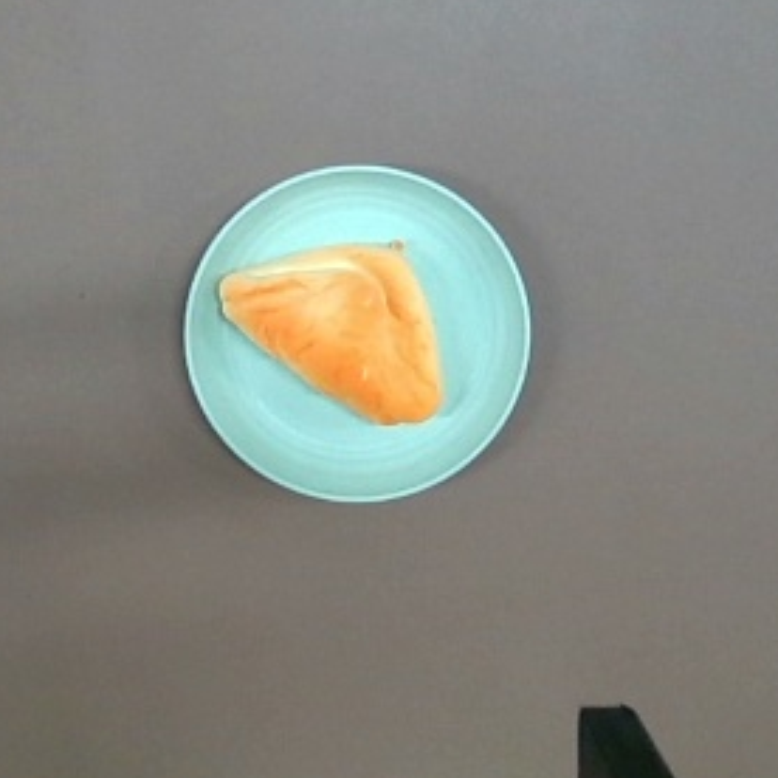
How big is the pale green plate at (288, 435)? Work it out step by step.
Physical size ≈ 20.0 cm
Edge pixels: (184, 334), (528, 334)
Size in the image = 528 - 184 = 344 px
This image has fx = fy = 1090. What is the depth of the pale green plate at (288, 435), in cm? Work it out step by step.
Depth = focal length · physical size / size in the image = 1090 · 20.0 / 344 = 63.4 cm
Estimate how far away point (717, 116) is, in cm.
62.0
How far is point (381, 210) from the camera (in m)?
0.623
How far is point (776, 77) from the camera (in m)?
0.615
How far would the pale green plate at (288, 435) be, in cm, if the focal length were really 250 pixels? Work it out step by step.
Depth = focal length · physical size / size in the image = 250 · 20.0 / 344 = 14.5 cm
